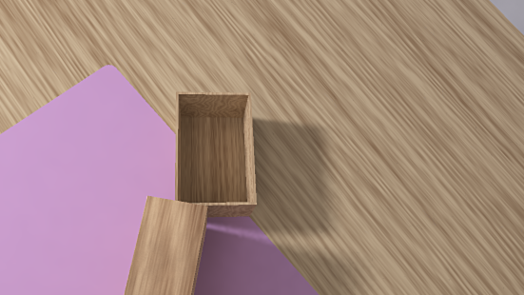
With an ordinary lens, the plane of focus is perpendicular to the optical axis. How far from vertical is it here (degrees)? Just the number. 68
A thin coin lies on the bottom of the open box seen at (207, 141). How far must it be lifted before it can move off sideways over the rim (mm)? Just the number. 67
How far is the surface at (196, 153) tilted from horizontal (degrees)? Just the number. 0
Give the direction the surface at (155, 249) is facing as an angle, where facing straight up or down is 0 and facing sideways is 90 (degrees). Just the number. 0
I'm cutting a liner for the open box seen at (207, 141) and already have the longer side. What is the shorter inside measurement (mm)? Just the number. 86
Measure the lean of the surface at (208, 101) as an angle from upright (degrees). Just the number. 0
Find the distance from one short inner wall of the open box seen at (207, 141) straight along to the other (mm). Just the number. 135
